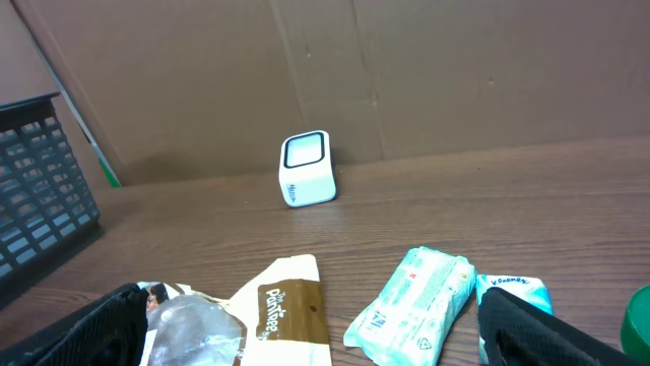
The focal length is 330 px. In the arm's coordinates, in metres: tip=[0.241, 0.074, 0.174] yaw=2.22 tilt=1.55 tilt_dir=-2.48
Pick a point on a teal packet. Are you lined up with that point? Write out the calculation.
Teal packet: at (526, 288)
Where the gripper would land if lowered straight down: below the picture
Gap right in the picture: about 0.127 m
Gap up in the picture: about 0.127 m
Picture right, in the arm's axes = (cos(yaw), sin(yaw)) = (cos(2.22), sin(2.22)) = (-0.605, 0.797)
Picture up, in the arm's axes = (-sin(yaw), cos(yaw)) = (-0.797, -0.605)
Move = gap right * picture right + gap up * picture up = 0.127 * (-0.605, 0.797) + 0.127 * (-0.797, -0.605) = (-0.178, 0.024) m
Goal = tip + move = (0.241, 0.074) + (-0.178, 0.024) = (0.063, 0.098) m
Length of the move = sqrt((-0.178)^2 + 0.024^2) = 0.180 m
Lined up (within 0.02 m)? 0.180 >= 0.02, so no
